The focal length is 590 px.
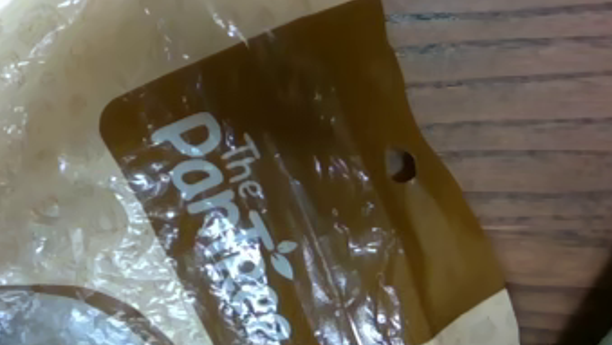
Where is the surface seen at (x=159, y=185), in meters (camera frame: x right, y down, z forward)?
(-0.029, 0.003, 0.113)

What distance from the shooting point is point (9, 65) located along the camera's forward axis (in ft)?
0.33

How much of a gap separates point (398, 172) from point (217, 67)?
0.04 m

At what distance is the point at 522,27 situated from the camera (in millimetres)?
127

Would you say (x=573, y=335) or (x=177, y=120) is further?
(x=573, y=335)

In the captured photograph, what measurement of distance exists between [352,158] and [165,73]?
0.130ft

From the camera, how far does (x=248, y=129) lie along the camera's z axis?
0.369ft

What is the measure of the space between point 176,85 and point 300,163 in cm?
2.8

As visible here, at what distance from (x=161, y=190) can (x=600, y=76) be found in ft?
0.31

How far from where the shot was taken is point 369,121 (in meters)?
0.12

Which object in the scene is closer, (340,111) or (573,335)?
(340,111)

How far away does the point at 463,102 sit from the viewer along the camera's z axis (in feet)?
0.43

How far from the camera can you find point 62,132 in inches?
4.21

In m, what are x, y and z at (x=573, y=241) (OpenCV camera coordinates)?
(0.058, 0.015, 0.138)

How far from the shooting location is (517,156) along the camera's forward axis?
13.3cm

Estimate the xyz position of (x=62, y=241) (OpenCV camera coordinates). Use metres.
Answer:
(-0.049, 0.014, 0.111)

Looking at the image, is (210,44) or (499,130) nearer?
(210,44)

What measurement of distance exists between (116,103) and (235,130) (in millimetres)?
23

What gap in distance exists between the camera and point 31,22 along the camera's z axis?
0.10 m

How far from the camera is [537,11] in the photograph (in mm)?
127
